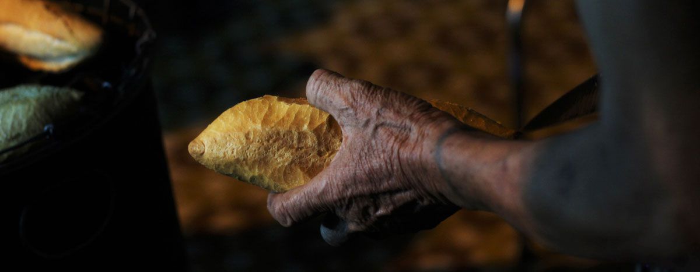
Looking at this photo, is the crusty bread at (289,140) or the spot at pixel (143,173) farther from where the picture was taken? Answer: the spot at pixel (143,173)
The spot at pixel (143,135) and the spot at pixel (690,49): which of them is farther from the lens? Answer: the spot at pixel (143,135)
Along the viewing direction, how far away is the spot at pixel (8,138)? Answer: about 30.2 inches
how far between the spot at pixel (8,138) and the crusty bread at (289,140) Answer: about 9.2 inches
